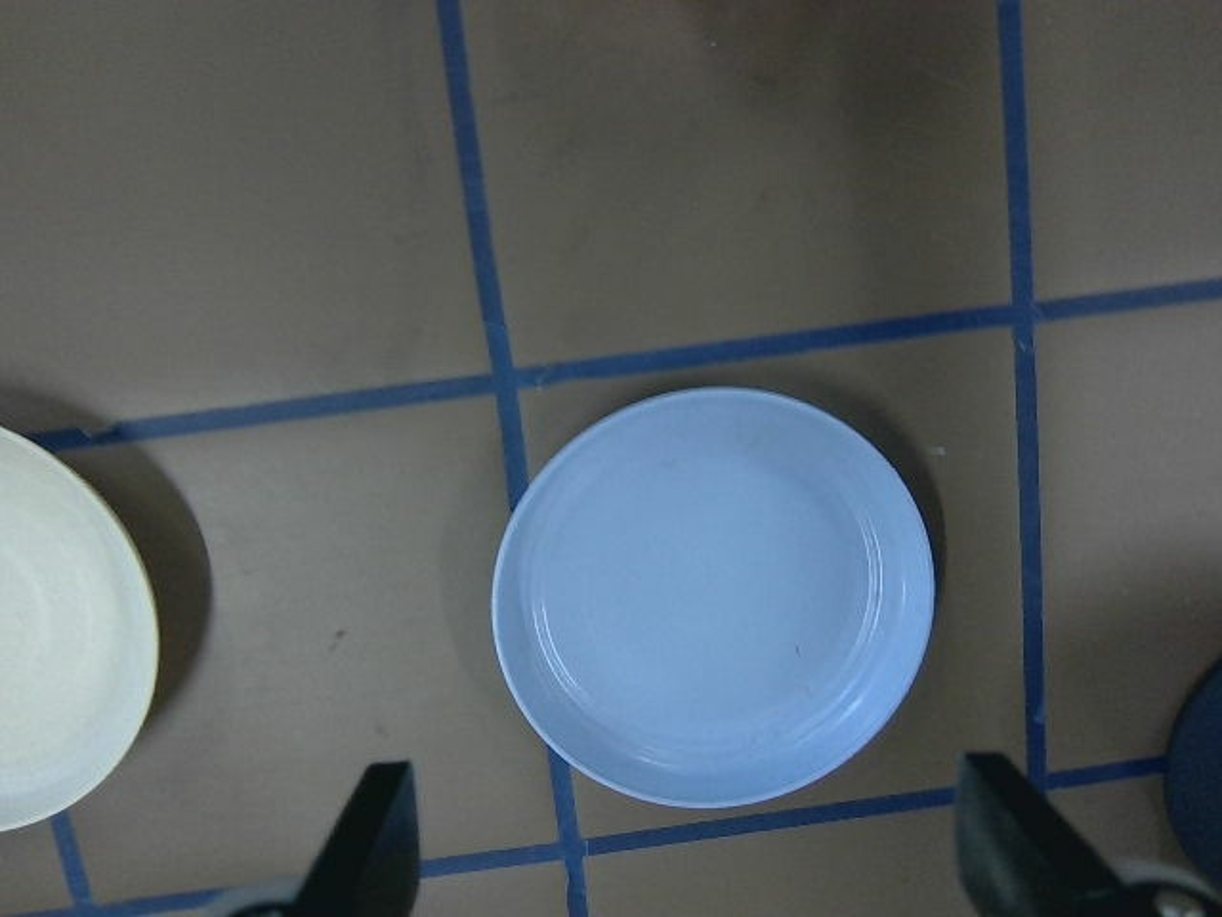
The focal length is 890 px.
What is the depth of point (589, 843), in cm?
44.8
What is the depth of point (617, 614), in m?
0.423
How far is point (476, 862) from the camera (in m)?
0.448
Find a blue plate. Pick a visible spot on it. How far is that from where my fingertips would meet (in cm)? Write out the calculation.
Where the fingertips would meet: pixel (680, 778), depth ≈ 16.0 cm
Blue plate: pixel (715, 581), depth ≈ 42.2 cm
Forward = object depth − fingertip depth = 42.2 − 16.0 = 26.2 cm
Right of the fingertips ≈ 3.6 cm
Down from the fingertips ≈ 0.1 cm
Total distance = √(forward² + right² + down²) = √(26.2² + 3.6² + 0.1²) = 26.4 cm
